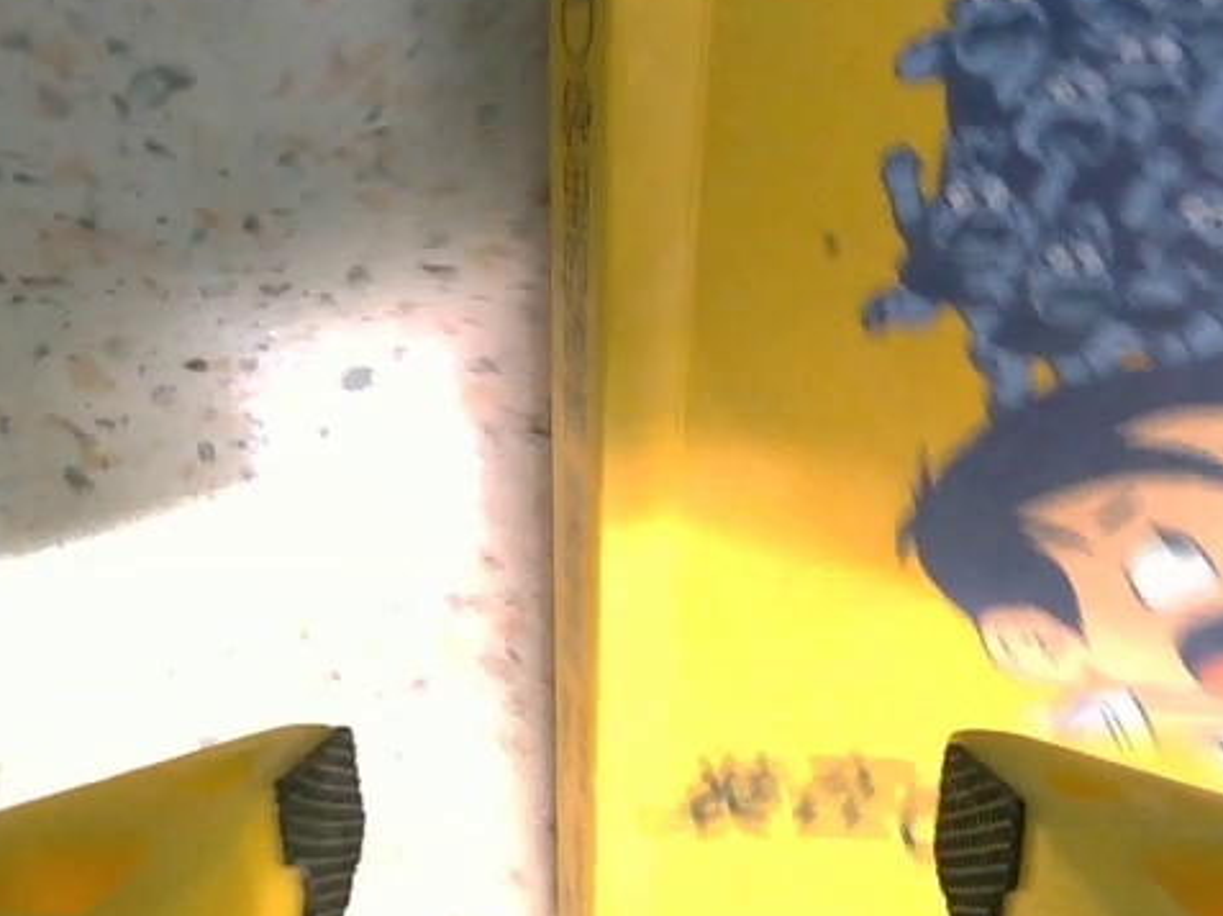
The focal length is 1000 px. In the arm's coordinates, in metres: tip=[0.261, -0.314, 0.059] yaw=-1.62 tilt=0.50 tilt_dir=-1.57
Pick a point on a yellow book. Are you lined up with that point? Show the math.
Yellow book: at (1001, 175)
Spot straight below the gripper: (474, 539)
Gap right in the picture ≈ 0.039 m
Gap up in the picture ≈ 0.051 m
Picture right, in the arm's axes = (cos(yaw), sin(yaw)) = (cos(-1.62), sin(-1.62)) = (-0.049, -0.999)
Picture up, in the arm's axes = (-sin(yaw), cos(yaw)) = (0.999, -0.049)
Move = gap right · picture right + gap up · picture up = 0.039 · (-0.049, -0.999) + 0.051 · (0.999, -0.049) = (0.049, -0.041) m
Goal = tip + move = (0.261, -0.314) + (0.049, -0.041) = (0.310, -0.355) m
Length of the move = √(0.049² + (-0.041)²) = 0.064 m
Lined up (within 0.02 m)? 0.064 ≥ 0.02, so no
